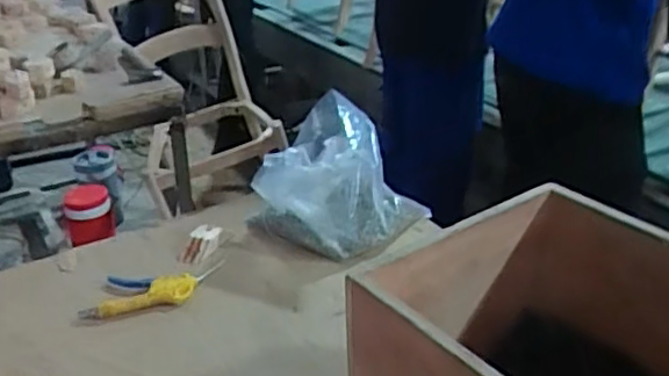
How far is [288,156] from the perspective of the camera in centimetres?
104.8

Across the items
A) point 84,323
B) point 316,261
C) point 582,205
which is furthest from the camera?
point 316,261

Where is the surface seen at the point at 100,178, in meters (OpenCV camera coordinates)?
(-0.867, -0.037, 2.566)

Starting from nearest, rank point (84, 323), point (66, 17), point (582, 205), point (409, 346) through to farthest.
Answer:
point (409, 346), point (582, 205), point (84, 323), point (66, 17)

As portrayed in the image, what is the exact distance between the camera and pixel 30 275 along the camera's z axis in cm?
102.8

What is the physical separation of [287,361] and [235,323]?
0.111 meters

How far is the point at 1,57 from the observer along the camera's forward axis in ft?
5.699

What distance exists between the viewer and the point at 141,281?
0.959m

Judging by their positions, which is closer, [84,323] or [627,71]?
[84,323]

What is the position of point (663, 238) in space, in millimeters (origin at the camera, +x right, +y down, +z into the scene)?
(290, 45, 611)

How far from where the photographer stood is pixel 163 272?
100.9cm

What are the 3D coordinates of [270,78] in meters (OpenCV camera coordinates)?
(-0.263, -0.448, 2.830)

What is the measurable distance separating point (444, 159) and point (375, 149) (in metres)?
0.721

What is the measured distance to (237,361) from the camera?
832 mm

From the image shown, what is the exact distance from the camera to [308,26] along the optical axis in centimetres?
260.3

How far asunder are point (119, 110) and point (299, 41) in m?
1.035

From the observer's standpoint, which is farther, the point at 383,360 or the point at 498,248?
the point at 498,248

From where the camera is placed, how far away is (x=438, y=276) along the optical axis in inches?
24.45

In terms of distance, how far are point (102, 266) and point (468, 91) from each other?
0.884m

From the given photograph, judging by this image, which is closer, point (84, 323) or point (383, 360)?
point (383, 360)

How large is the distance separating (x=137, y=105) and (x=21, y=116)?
10.42 inches

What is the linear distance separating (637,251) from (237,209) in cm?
65.8

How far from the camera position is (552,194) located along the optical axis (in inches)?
26.51
